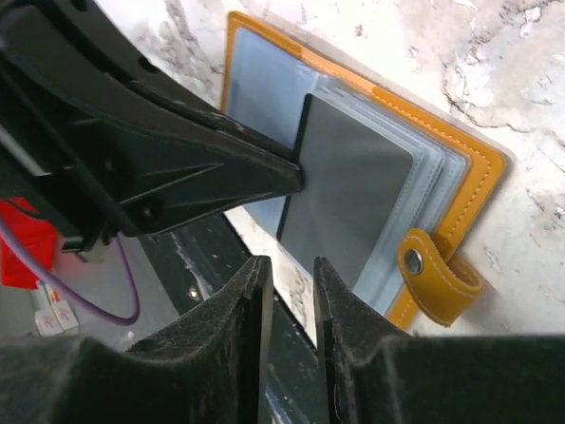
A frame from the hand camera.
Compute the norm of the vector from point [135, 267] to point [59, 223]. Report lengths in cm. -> 26.5
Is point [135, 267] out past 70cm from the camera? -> no
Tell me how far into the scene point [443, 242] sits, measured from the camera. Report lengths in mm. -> 150
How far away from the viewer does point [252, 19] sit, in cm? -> 21.2
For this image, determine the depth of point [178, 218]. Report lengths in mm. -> 197
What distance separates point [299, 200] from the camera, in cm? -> 19.8
